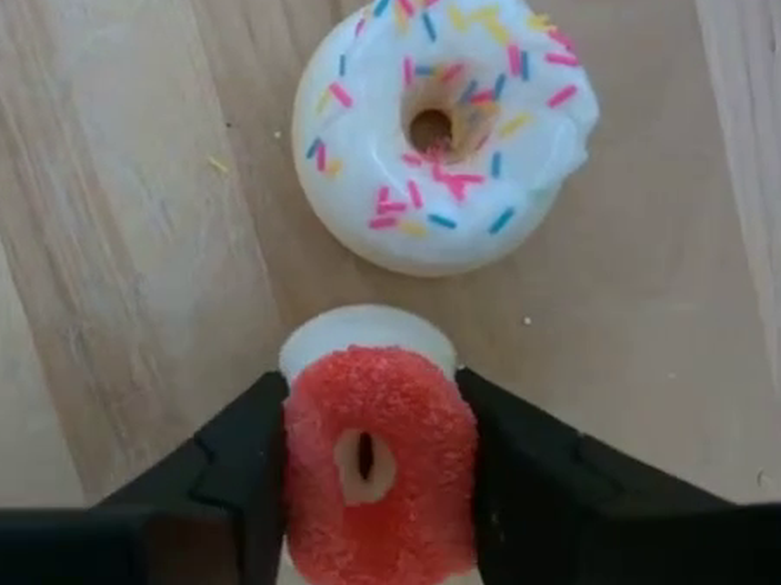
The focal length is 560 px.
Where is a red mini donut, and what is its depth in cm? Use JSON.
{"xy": [392, 544], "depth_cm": 8.4}
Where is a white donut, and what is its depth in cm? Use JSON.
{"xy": [449, 52], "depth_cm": 9.0}
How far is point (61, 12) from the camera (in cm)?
10.8
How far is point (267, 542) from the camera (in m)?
0.08
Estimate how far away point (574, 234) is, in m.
0.12
